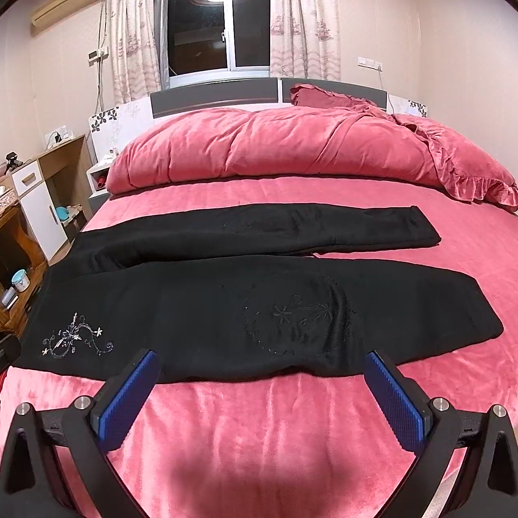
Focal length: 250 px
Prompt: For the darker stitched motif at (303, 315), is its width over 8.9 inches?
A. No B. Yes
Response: A

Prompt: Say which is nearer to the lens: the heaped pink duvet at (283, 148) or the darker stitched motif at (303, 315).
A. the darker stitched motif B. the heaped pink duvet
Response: A

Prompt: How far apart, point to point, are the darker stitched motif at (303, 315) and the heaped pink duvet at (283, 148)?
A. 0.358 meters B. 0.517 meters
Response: B

